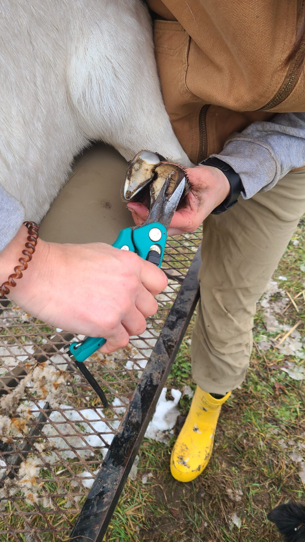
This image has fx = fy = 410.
### Going by depth from the camera, is the khaki pant leg at x=89, y=201 the nearer one relative to the yellow rubber boot?
Yes

### How far does the yellow rubber boot at x=196, y=437 sit from the grey sleeve cuff at x=252, y=165 in inches?
21.4 inches

### What's the front-to-back distance from the teal hoof trimming shears at x=144, y=249 to the grey sleeve cuff at x=252, y=165, relative to the camera in inches?
3.3 inches

### Please identify which of the black wristwatch and the teal plastic handle at x=143, y=250 is nearest the camera.
The teal plastic handle

### Compute the depth of the surface at x=267, y=441 in camera coordinates. Give it in inches.
32.8 inches

### What's the camera depth reading for the surface at x=99, y=280 in inches?
13.3 inches

### depth from camera for the surface at x=130, y=70
Give it in inches.
17.3 inches

